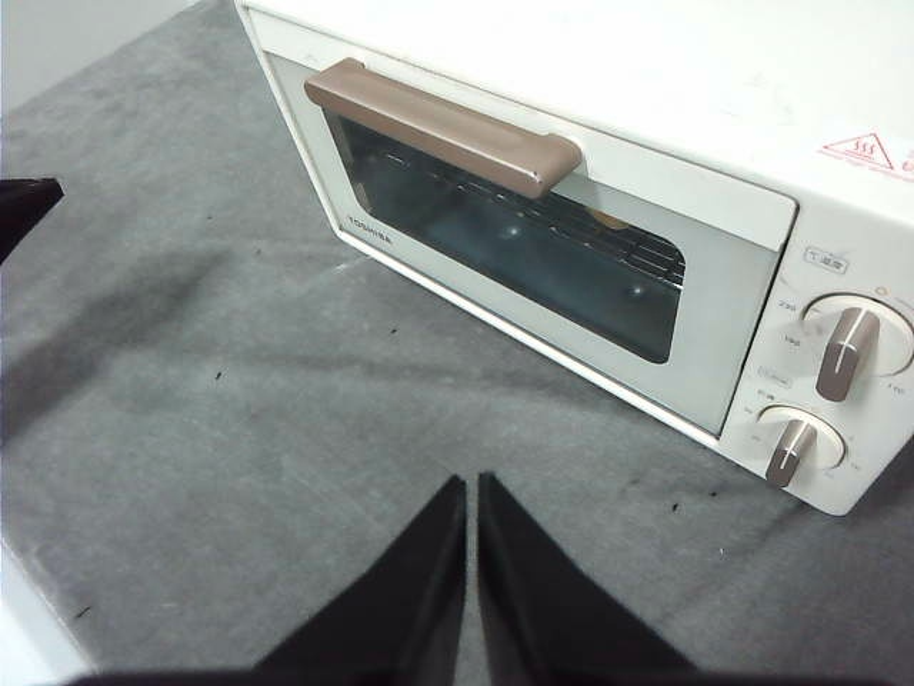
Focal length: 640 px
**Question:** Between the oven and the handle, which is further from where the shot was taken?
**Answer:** handle

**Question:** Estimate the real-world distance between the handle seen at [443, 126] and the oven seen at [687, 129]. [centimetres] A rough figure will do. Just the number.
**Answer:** 10

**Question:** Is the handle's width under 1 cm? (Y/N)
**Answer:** N

